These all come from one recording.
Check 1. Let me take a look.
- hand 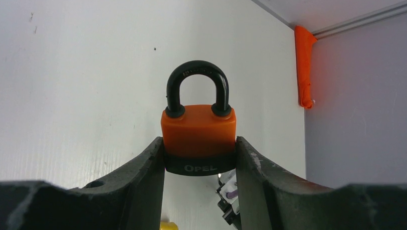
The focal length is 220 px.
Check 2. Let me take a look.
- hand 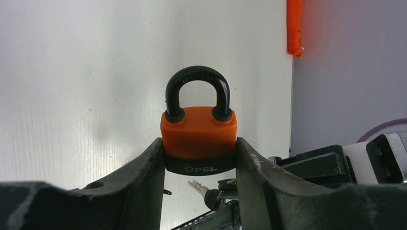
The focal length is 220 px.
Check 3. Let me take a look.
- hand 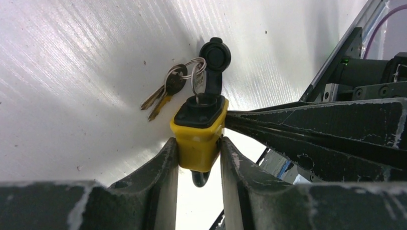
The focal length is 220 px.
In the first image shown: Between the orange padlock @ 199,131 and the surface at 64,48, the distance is 283 millimetres.
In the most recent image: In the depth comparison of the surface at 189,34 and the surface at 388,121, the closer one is the surface at 388,121.
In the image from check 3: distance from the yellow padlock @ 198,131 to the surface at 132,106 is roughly 43 millimetres
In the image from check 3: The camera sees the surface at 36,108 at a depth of 99 millimetres.
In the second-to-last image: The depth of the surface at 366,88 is 686 millimetres.
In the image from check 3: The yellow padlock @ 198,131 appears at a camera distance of 123 millimetres.
